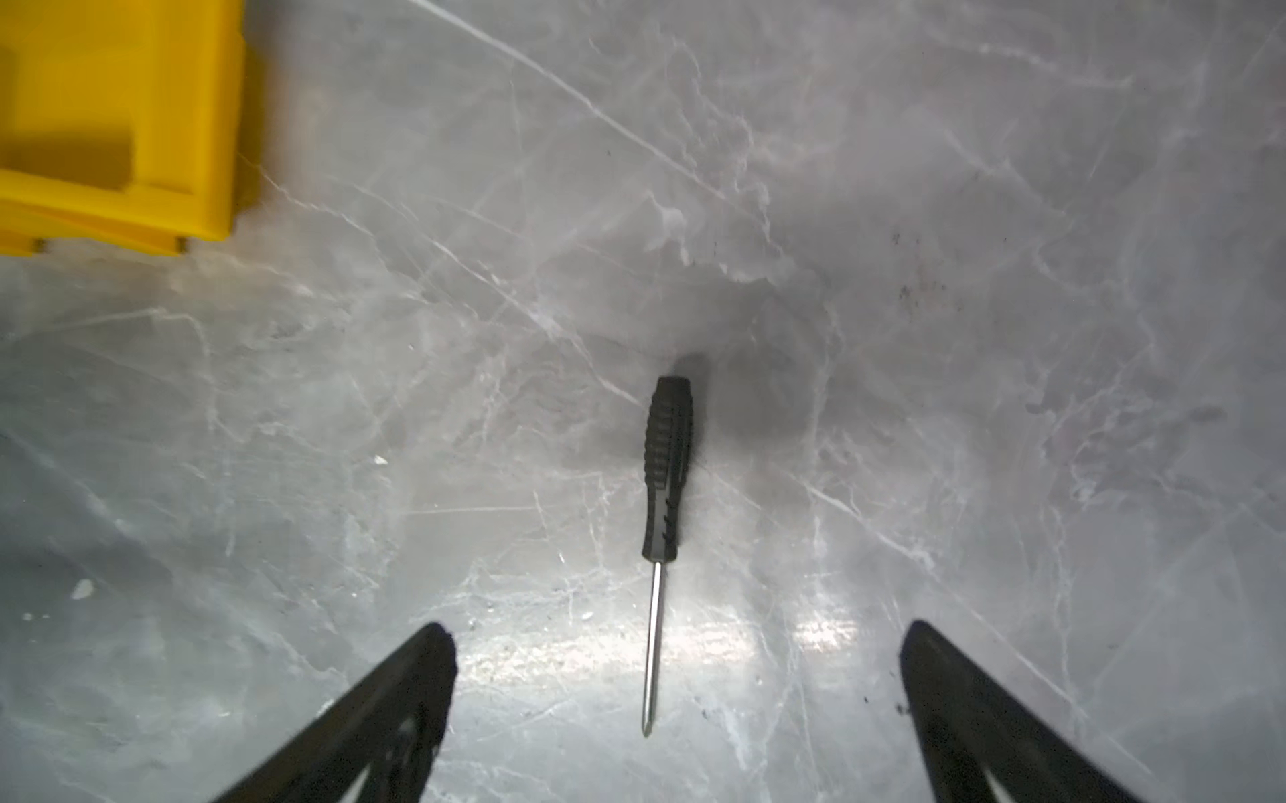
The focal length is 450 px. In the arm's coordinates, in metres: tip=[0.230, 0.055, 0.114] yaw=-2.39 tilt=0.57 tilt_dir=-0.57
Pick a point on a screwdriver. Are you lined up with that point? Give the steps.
Screwdriver: at (667, 472)
Spot straight below the gripper: (695, 531)
Gap right in the image ≈ -0.010 m
Gap up in the image ≈ 0.026 m
Image right, in the arm's axes = (cos(yaw), sin(yaw)) = (cos(-2.39), sin(-2.39)) = (-0.731, -0.683)
Image up, in the arm's axes = (-sin(yaw), cos(yaw)) = (0.683, -0.731)
Move = gap right × image right + gap up × image up = -0.010 × (-0.731, -0.683) + 0.026 × (0.683, -0.731) = (0.025, -0.012) m
Target = tip + move = (0.230, 0.055) + (0.025, -0.012) = (0.255, 0.043) m
Distance to move = √(0.025² + (-0.012)²) = 0.028 m
Lined up (within 0.02 m)? 0.028 ≥ 0.02, so no
